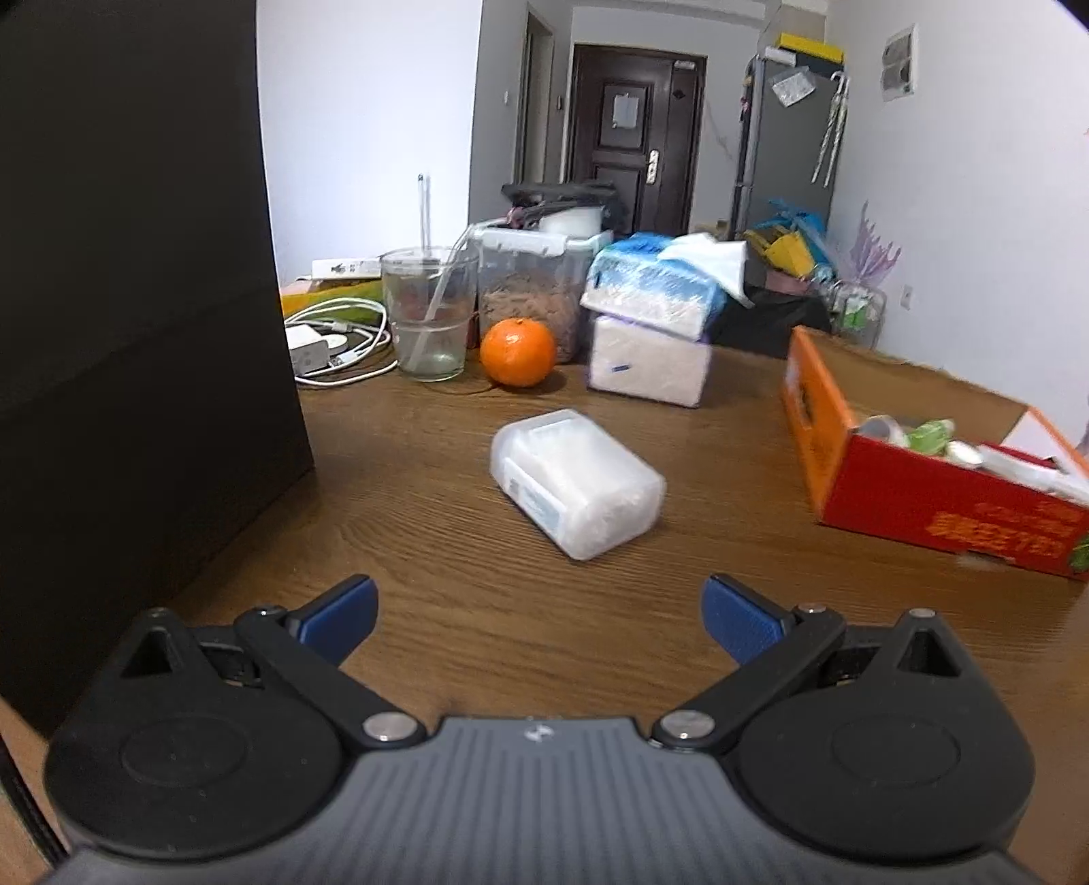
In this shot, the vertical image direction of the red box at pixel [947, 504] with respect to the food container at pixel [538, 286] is down.
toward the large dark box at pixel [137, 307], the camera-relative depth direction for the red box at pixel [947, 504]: closer
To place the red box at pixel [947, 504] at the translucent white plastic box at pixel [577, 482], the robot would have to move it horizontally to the left in the image.
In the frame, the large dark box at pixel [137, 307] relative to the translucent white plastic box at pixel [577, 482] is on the left.
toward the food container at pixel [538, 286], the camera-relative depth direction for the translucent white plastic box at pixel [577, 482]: farther
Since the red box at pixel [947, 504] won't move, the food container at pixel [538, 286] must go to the right in the image to meet it.
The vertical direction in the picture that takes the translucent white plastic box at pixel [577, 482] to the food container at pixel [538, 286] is up.
